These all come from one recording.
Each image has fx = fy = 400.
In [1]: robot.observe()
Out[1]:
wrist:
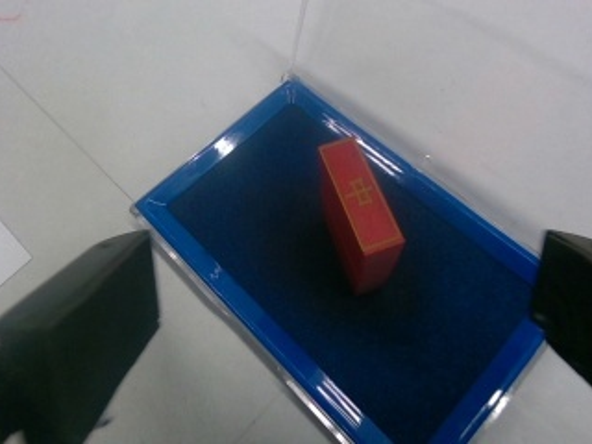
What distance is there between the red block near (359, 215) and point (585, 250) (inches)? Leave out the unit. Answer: 1.8
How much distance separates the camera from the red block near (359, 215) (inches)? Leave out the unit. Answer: 3.8
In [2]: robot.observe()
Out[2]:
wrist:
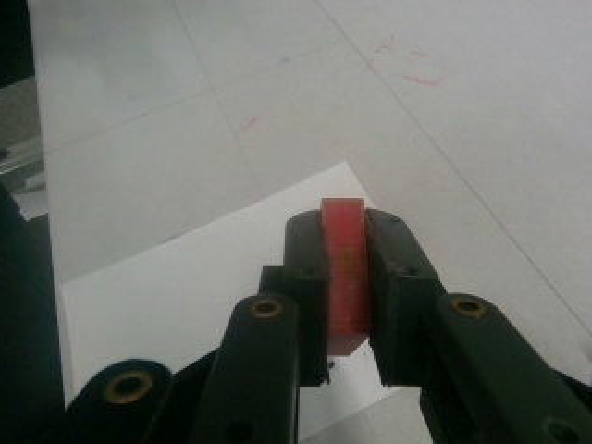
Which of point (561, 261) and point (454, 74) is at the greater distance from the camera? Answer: point (454, 74)
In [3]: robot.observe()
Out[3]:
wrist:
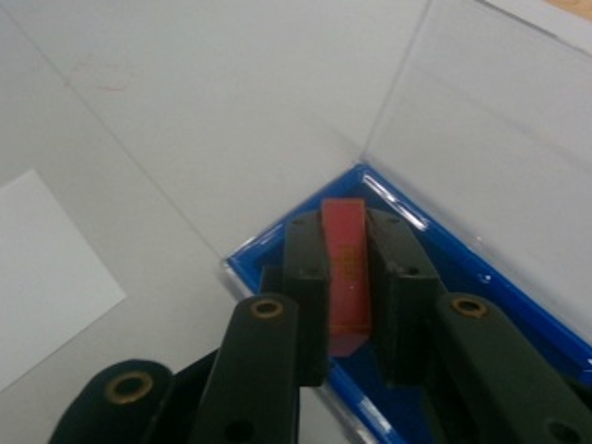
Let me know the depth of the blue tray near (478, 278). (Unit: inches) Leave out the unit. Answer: 6.5
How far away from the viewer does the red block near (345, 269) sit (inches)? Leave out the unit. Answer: 3.7
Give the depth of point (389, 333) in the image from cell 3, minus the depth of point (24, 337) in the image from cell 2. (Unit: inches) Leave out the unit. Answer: -4.4
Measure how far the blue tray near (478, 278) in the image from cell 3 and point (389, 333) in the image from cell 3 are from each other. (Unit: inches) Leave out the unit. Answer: 4.1
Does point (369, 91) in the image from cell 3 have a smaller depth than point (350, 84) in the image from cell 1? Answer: no
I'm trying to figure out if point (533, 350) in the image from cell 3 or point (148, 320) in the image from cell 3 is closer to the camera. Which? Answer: point (533, 350) in the image from cell 3
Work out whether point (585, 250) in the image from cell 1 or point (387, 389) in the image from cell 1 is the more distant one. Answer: point (387, 389) in the image from cell 1
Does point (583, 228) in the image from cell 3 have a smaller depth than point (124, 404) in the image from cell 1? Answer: no
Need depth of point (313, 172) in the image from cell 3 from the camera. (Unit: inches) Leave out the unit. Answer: 8.6
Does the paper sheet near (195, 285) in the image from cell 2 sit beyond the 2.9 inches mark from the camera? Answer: yes
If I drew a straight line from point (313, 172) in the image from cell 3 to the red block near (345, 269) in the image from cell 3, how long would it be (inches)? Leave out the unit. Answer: 5.1
